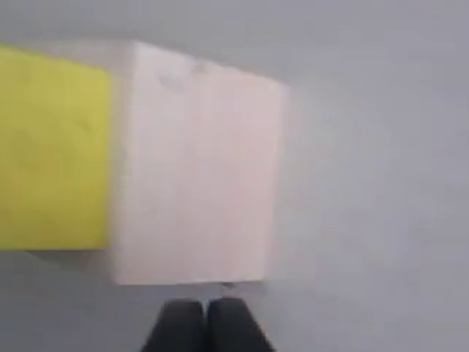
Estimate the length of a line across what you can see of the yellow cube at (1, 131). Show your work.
Real size ≈ 6.3 cm
Opposite edges: (1, 45), (1, 249)
Size in pixels = 249 − 45 = 204 px
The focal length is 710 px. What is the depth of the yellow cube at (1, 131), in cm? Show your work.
Depth = focal length × real size ÷ size in pixels = 710 × 6.3 ÷ 204 = 21.9 cm
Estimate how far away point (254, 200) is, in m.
0.291
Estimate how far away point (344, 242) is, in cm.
27.5
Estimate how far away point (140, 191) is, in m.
0.248
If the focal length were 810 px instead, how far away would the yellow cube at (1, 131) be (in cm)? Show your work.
Depth = focal length × real size ÷ size in pixels = 810 × 6.3 ÷ 204 = 25.0 cm
